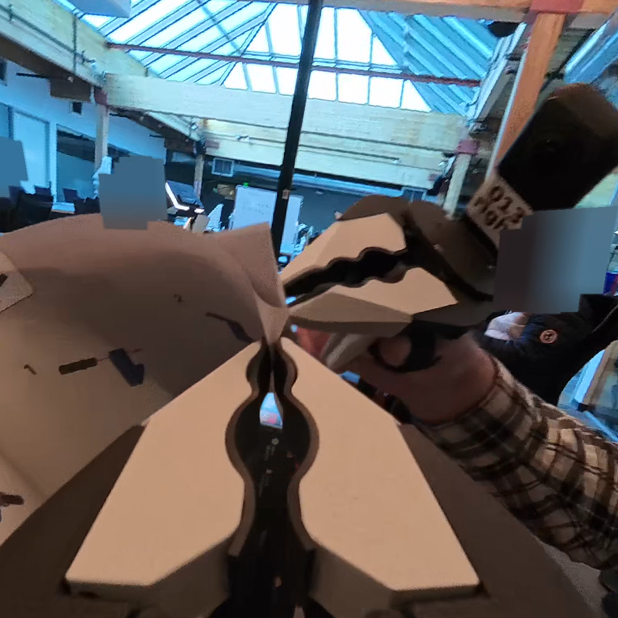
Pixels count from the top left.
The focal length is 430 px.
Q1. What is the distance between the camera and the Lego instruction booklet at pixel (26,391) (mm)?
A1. 149 millimeters

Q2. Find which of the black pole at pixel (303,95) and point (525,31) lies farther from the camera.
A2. Point (525,31)

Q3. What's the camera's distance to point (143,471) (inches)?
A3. 3.0 inches

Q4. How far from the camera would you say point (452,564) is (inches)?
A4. 2.5 inches

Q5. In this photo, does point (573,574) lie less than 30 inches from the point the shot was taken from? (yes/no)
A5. Yes

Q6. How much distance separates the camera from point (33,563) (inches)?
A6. 2.2 inches

